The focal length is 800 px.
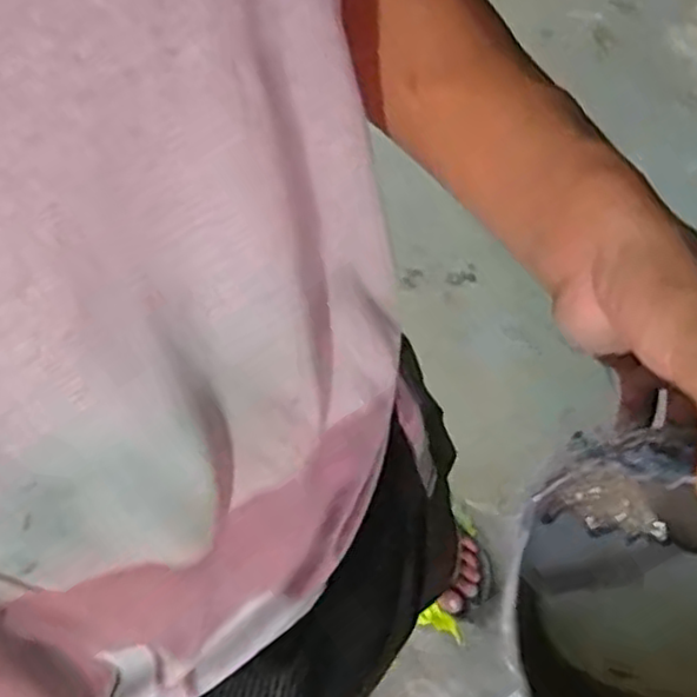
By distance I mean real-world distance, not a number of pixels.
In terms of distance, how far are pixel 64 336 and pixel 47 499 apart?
78 millimetres

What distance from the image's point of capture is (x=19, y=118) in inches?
7.84

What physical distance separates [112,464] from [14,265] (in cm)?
9.5

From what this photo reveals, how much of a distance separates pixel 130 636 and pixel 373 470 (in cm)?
14.5

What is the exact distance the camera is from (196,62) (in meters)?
0.22

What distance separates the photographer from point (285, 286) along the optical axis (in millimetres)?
310

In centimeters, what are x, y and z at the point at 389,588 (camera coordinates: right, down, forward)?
(2.3, 13.7, 44.3)

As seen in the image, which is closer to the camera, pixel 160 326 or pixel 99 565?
pixel 160 326

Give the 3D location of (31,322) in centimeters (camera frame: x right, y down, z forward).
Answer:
(-8.8, -0.7, 23.4)

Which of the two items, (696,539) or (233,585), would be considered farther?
(233,585)

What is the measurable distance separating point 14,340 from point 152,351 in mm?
47

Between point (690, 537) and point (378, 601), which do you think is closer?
point (690, 537)

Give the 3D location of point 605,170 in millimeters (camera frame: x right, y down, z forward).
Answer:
(98, -67, 301)

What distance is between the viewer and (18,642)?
0.34 m

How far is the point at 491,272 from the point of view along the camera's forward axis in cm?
150.1

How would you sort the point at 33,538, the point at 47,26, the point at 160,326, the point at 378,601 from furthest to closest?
the point at 378,601 > the point at 33,538 > the point at 160,326 > the point at 47,26

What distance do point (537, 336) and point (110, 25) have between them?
1.31 metres

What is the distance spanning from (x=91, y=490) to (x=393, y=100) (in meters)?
0.20

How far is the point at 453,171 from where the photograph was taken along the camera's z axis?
1.148 ft

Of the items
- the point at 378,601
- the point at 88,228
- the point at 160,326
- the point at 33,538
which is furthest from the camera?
the point at 378,601

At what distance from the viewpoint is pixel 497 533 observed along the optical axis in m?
1.29

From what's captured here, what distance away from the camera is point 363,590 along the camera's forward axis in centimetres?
43.9

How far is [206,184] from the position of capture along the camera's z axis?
249 mm
